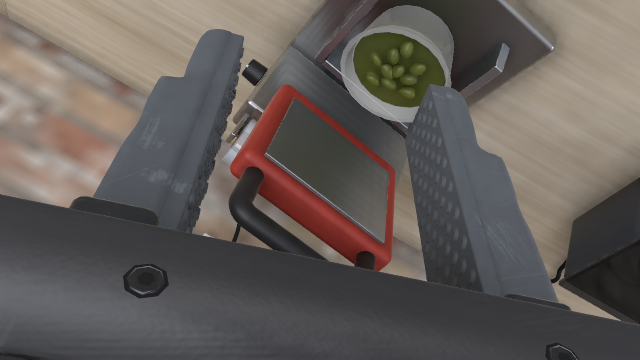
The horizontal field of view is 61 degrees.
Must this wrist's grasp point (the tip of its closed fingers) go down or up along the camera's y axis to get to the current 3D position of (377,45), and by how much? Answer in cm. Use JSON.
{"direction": "up", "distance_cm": 10.7}

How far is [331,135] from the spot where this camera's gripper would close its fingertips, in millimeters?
392

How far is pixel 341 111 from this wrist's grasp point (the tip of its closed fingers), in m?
0.49

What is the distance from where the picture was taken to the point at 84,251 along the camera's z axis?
2.37 inches

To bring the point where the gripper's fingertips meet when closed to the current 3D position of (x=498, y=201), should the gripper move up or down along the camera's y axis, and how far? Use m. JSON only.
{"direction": "down", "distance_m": 0.029}

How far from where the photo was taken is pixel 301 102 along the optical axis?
560 millimetres

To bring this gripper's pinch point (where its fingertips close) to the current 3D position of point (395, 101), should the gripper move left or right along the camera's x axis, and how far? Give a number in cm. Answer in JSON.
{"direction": "right", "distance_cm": 7.8}

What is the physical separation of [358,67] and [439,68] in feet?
0.28

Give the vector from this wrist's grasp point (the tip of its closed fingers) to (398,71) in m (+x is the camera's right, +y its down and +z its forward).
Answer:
(0.075, -0.083, 0.385)

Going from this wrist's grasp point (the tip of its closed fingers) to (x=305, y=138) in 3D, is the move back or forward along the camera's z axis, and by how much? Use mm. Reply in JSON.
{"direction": "forward", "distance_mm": 350}

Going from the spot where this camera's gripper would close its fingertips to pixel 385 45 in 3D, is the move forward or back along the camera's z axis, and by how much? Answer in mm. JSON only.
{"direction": "forward", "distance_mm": 377}

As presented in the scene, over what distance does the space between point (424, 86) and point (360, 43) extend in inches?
3.05

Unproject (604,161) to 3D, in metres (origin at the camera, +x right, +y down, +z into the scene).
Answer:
(0.318, -0.021, 0.605)

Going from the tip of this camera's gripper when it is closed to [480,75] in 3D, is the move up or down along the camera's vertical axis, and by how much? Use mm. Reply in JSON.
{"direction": "up", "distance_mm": 76}

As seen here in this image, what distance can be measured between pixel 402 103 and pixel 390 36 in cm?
8.1

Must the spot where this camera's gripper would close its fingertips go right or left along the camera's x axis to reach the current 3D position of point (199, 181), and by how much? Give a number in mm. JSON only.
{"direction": "left", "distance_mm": 25}

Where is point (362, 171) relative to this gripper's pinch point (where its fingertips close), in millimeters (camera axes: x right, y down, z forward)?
(39, 16, 382)

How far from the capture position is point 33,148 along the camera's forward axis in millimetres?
762

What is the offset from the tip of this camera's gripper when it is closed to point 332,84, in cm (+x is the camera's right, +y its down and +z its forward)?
(1.2, -8.9, 49.2)

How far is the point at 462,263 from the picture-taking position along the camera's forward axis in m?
0.10
